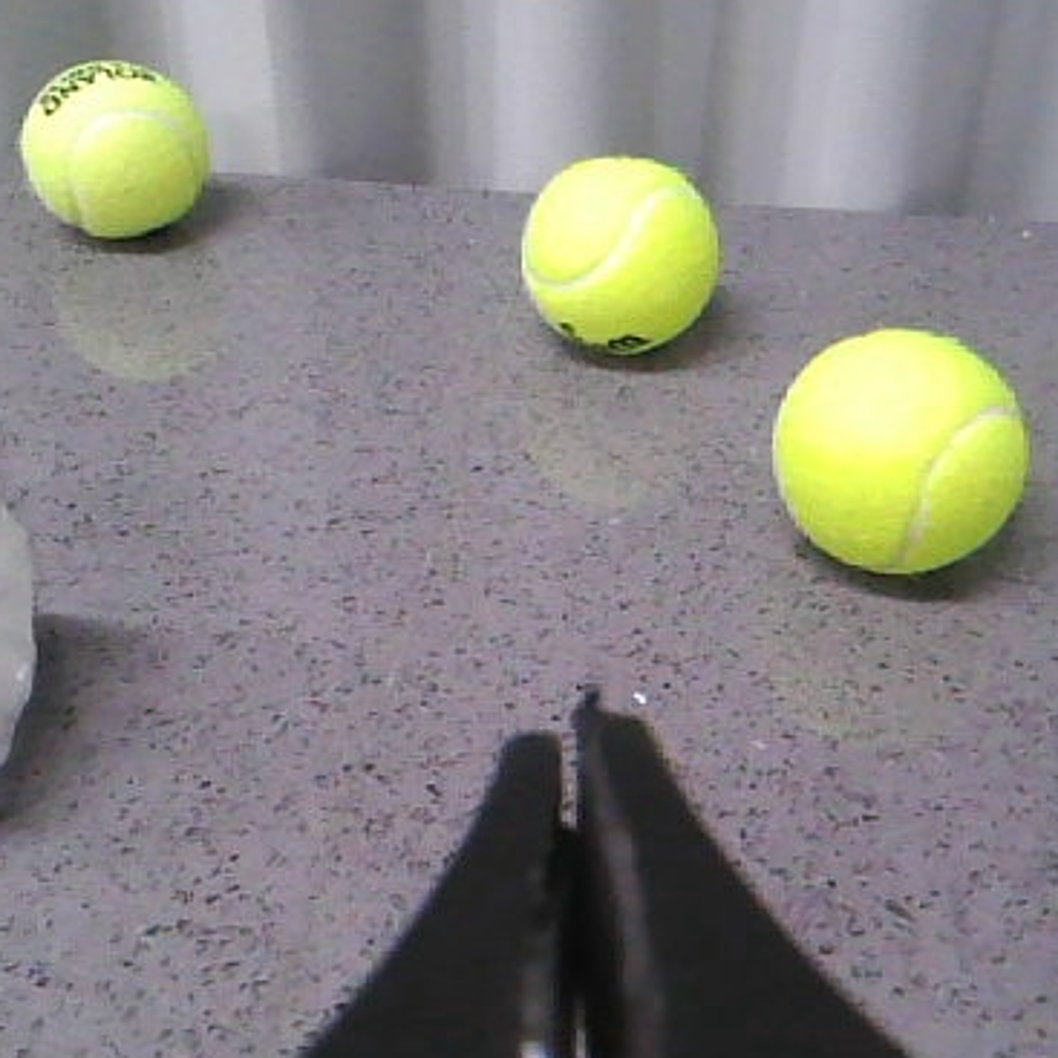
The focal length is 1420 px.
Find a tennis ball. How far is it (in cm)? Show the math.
Pixel: (898, 430)
Edge pixels: (774, 451), (1027, 451)
Apparent span = 1027 - 774 = 253 px
True span ≈ 6.5 cm
Depth = focal length * true span / apparent span = 1420 * 6.5 / 253 = 36.5 cm
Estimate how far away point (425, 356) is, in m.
0.49
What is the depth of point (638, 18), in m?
0.59
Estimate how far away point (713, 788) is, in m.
0.33
